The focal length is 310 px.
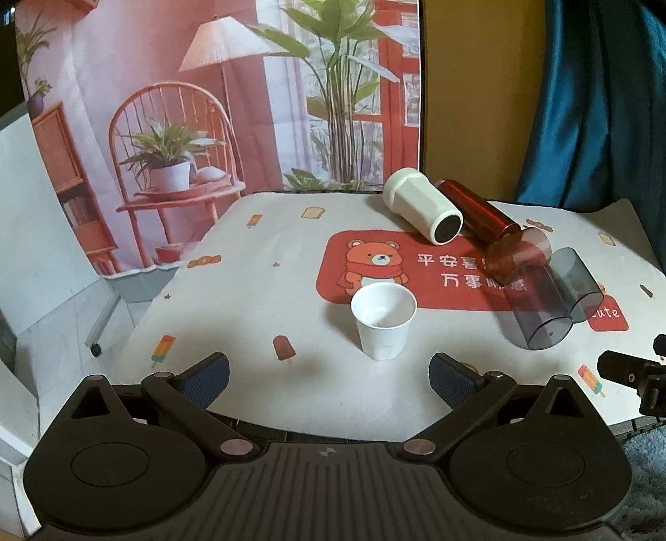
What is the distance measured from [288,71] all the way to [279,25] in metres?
0.13

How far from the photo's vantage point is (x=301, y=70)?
24.60 inches

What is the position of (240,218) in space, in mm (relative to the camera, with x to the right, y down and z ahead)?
(-179, -130, 608)

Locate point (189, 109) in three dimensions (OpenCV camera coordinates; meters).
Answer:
(-0.365, -0.453, 0.663)

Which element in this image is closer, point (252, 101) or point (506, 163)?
point (506, 163)

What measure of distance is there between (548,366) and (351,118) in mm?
695

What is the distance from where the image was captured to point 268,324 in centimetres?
38.5

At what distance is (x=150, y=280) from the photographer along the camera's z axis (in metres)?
1.04

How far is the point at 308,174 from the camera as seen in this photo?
2.692ft

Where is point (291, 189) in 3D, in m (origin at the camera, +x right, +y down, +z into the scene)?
(-0.104, -0.262, 0.850)

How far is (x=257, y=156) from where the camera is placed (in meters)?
0.78

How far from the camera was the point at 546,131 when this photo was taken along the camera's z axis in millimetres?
455

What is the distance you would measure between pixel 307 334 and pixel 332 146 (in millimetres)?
576

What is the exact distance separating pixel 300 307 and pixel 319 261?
9.8 centimetres

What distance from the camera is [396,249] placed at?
0.49 meters

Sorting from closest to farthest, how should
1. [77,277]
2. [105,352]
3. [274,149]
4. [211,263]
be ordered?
1. [211,263]
2. [274,149]
3. [105,352]
4. [77,277]

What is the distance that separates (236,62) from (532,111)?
685 millimetres

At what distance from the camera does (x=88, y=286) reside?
129.4cm

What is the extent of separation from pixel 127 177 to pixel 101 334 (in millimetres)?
706

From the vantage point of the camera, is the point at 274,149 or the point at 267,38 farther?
the point at 274,149

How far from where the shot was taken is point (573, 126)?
416 mm

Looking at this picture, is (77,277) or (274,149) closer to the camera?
(274,149)

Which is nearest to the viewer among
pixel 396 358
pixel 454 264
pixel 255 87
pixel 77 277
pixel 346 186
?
pixel 396 358
